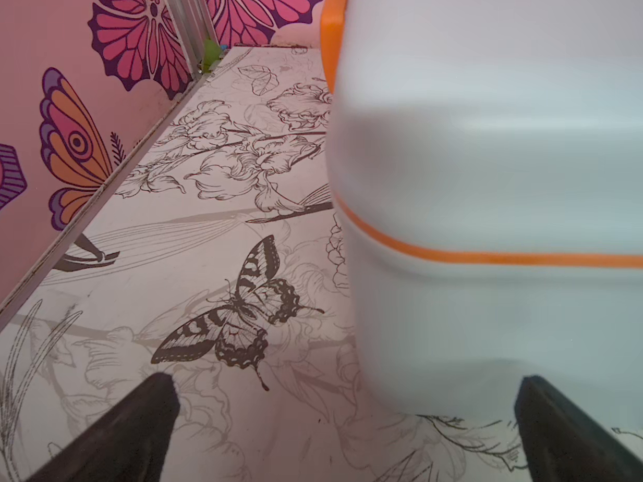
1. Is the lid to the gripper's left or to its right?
right
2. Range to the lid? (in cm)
About 6.0 centimeters from the camera.
